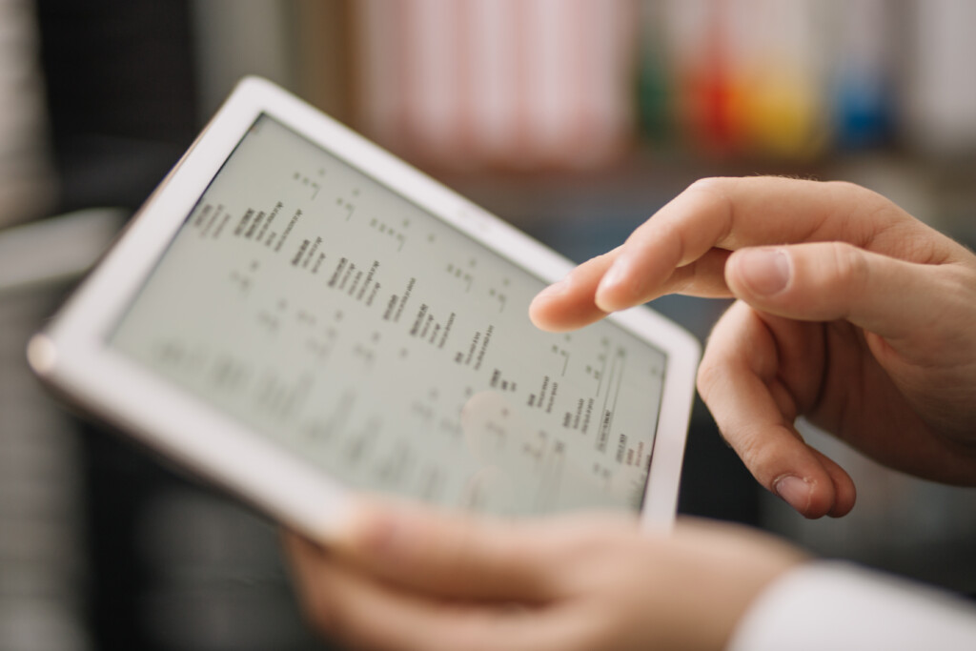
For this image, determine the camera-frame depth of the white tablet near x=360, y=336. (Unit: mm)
281
